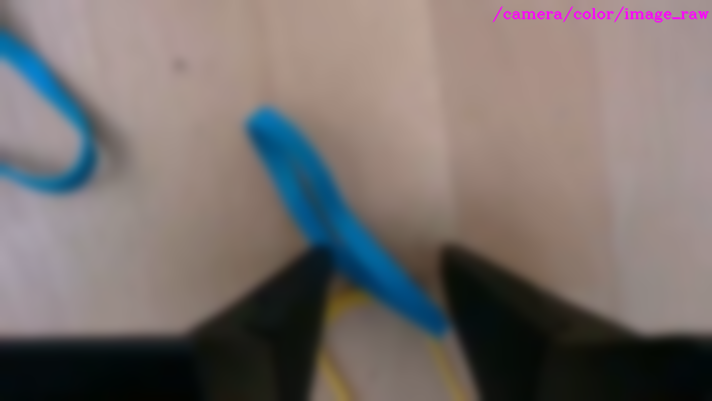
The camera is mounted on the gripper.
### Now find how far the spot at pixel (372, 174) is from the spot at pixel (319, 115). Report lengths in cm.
2.2

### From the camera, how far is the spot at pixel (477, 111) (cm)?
10.0

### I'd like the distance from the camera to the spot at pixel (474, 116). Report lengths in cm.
10.0

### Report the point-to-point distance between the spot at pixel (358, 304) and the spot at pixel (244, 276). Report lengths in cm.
3.4

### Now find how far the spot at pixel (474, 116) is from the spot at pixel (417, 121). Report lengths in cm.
1.6

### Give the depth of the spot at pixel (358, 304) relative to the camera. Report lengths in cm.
10.5

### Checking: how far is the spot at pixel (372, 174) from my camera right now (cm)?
10.1

